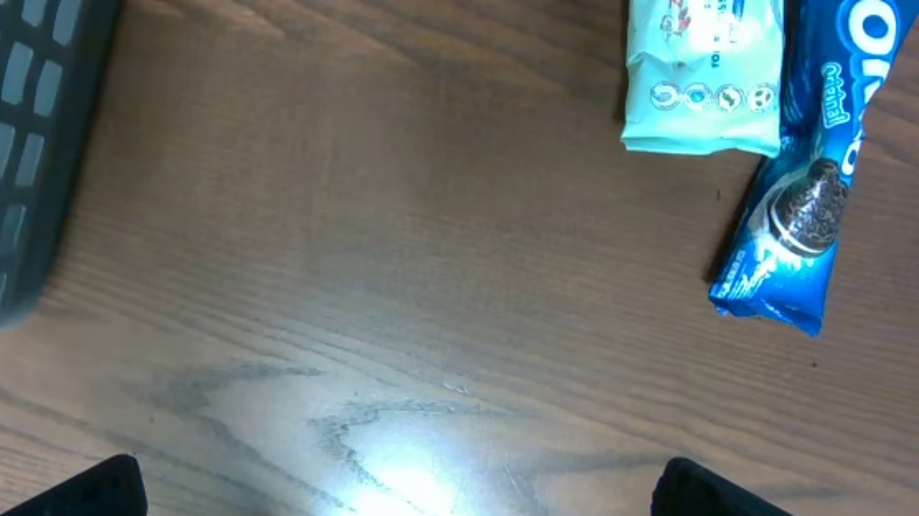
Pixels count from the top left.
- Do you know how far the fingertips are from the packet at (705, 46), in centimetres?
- It measures 27.1 centimetres.
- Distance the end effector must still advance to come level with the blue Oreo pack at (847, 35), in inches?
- The blue Oreo pack at (847, 35) is 8.0 inches ahead.
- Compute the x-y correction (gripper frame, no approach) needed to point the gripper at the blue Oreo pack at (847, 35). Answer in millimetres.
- The sideways and vertical offset from the gripper's axis to the blue Oreo pack at (847, 35) is 209 millimetres right and 73 millimetres up.
